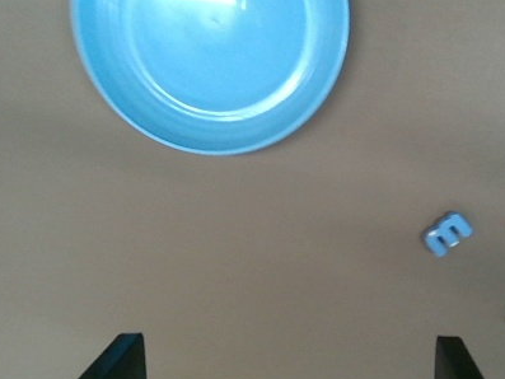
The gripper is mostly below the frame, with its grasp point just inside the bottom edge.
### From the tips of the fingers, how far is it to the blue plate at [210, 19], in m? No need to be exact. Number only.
0.29

